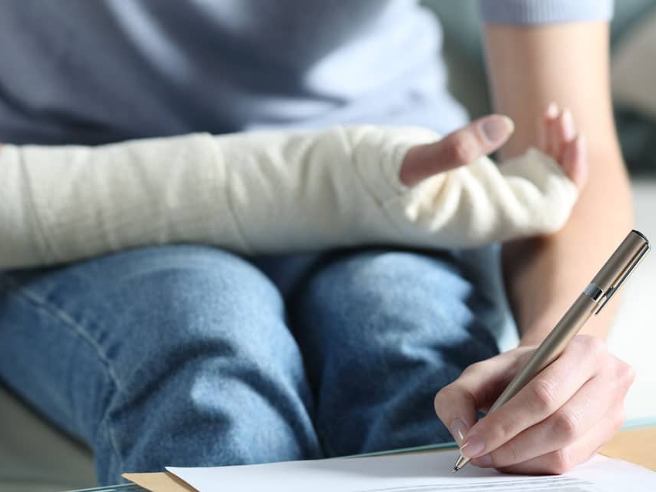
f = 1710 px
I'd like the real length of the pen located at 577,316, please. [centimeters] No need to be exact. 14
Along the viewing direction, how far away is the pen located at 577,316 in centimeters? No need to be exact. 78
The pen clip — how long is it in centimeters? No need to be exact. 4
The pen located at 577,316 — how wide is it in reality in centimeters? No need to be exact. 1
Range to the white bandage in centimeters? No need to be exact. 97
Where along the depth axis is the pen clip, counting from the camera in centimeters? No need to be exact. 78
